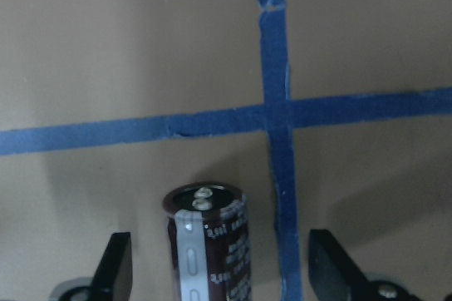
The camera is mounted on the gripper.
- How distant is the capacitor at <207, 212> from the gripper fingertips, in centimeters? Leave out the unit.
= 4.1
